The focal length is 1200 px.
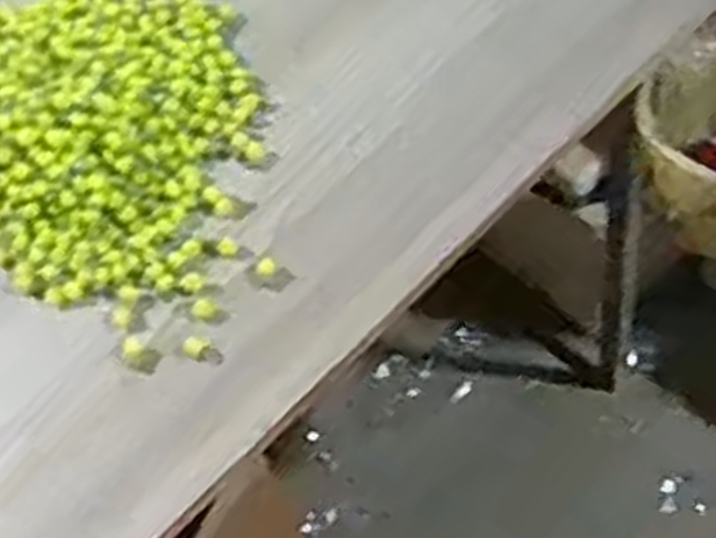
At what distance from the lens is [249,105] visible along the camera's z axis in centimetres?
93.5

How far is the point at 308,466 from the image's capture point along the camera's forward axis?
5.050 ft

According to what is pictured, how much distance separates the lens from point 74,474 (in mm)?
805

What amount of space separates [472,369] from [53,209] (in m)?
0.813

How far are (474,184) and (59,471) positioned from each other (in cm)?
52.2

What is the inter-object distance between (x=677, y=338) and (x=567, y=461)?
21.9 centimetres

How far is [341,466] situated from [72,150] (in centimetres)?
75.6

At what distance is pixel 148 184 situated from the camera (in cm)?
89.8

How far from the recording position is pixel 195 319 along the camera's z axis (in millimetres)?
842

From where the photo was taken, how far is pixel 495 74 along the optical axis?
110.5cm

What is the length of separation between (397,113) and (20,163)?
379mm

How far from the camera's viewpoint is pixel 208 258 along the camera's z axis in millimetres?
868

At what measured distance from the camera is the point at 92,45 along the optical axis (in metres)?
0.975

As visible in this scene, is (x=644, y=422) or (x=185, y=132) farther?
(x=644, y=422)

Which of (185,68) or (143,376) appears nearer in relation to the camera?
(143,376)

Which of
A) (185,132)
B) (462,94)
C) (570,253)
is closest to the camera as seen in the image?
(185,132)

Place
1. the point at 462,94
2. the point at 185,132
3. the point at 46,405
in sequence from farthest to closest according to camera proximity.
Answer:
the point at 462,94, the point at 185,132, the point at 46,405

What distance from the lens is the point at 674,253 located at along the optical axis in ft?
4.603

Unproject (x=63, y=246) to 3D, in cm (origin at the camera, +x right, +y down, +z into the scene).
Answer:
(-21.3, -1.6, 88.2)

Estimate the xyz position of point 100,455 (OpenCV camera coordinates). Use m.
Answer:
(-0.172, 0.125, 0.808)

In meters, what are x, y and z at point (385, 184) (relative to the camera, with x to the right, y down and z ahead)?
(0.027, -0.081, 1.154)

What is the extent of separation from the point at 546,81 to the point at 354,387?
2.011ft

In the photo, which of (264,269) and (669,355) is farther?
(669,355)
